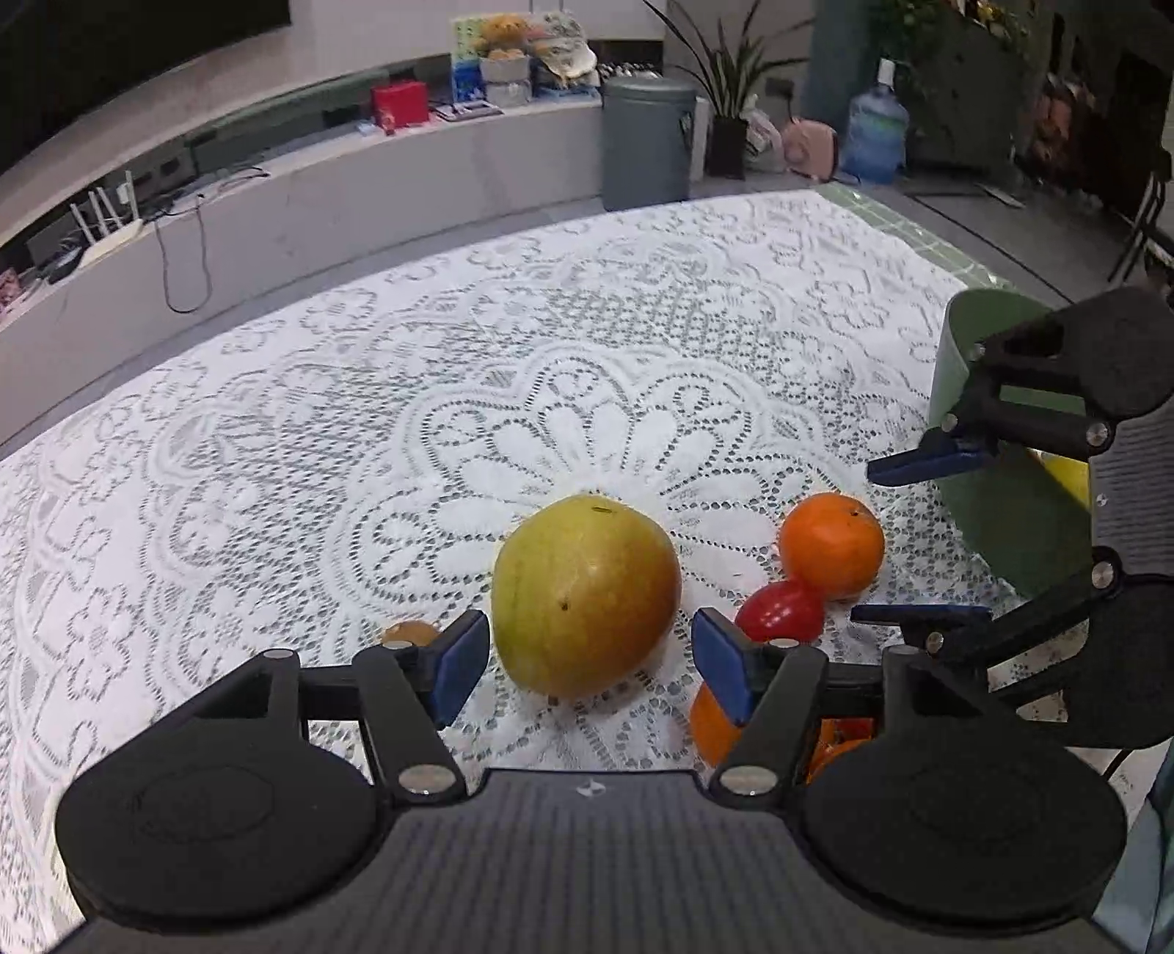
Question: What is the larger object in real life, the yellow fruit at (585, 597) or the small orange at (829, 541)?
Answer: the yellow fruit

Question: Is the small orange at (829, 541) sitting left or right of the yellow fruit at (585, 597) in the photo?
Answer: right

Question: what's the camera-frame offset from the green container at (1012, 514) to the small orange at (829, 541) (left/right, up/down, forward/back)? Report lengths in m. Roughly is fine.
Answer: left: 0.09 m, down: 0.01 m, forward: 0.01 m

